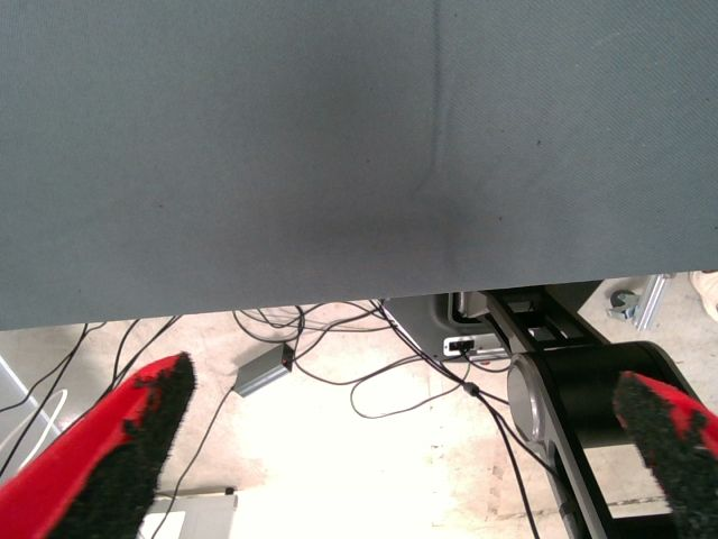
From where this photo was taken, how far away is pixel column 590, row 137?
0.190 metres

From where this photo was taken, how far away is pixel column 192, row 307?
0.230 metres

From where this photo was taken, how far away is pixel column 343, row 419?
1.578 metres

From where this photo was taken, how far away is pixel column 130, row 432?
0.070 metres

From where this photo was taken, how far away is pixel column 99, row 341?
1.249 metres

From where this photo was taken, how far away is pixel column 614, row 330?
1.345 metres

